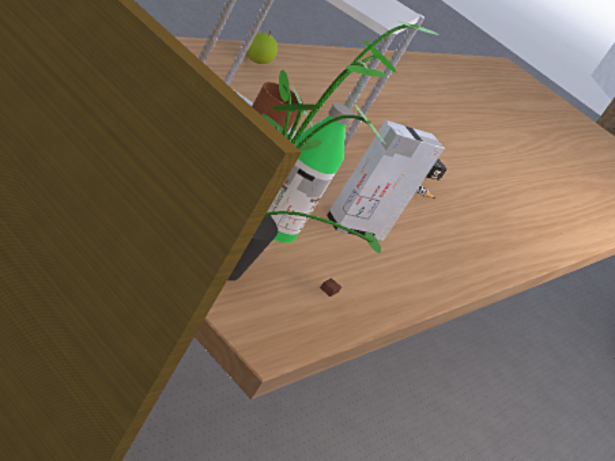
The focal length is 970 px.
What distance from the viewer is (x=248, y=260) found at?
1.131 meters

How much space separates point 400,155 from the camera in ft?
4.405

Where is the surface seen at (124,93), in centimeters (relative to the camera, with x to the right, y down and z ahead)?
(-15.2, -11.4, 79.5)

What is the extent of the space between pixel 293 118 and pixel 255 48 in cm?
36.9

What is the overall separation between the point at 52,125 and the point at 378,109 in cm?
112.7

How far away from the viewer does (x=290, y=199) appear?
4.109 feet

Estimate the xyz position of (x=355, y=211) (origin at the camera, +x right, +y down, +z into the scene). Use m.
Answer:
(0.068, -0.027, 1.380)

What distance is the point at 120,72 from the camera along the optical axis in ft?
2.610

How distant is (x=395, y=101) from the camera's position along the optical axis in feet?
6.556

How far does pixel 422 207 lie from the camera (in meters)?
1.617

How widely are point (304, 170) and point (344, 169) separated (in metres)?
0.361

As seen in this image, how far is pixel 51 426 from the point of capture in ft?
2.950

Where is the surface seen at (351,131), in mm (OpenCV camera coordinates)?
(70, -158, 1544)

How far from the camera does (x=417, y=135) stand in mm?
1352

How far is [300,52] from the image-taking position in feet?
6.416

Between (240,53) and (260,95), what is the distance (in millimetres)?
176
